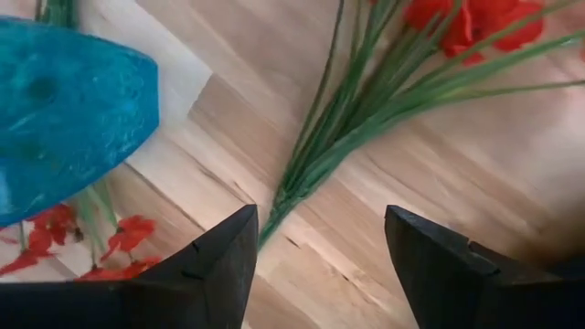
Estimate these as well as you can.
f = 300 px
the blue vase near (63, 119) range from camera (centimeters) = 10.6
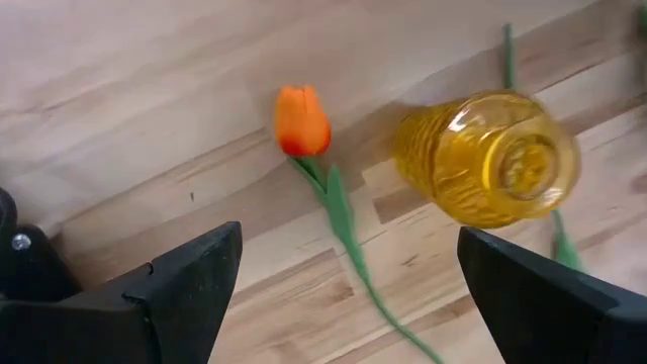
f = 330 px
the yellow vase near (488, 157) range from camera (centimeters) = 14.6
